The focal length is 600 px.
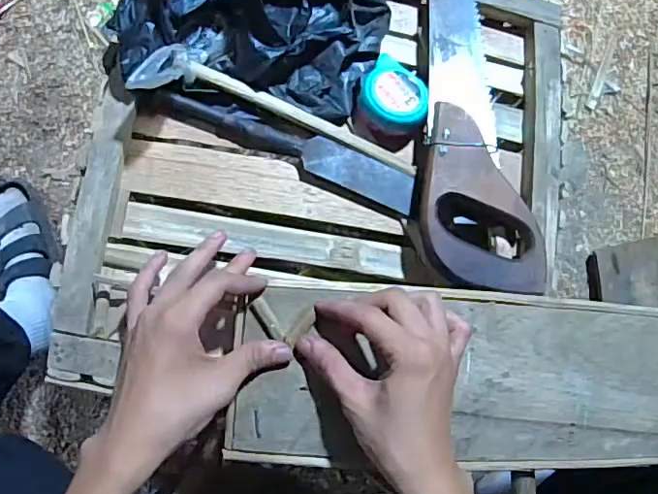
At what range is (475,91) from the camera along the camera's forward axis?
482mm

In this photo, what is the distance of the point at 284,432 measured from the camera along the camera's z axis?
41.0 cm

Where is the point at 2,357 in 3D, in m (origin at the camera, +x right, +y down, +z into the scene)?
(-0.319, 0.104, 0.515)

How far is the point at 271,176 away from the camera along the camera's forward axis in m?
0.48

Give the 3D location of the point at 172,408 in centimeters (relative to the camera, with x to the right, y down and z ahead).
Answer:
(-9.5, 9.8, 34.7)

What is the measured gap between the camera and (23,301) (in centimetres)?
67.4

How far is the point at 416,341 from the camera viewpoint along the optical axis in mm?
365

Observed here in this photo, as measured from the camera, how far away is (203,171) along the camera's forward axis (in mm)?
471

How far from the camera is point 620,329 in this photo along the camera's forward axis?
1.430 feet

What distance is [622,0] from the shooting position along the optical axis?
102.5 cm

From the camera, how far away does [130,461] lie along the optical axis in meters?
0.33
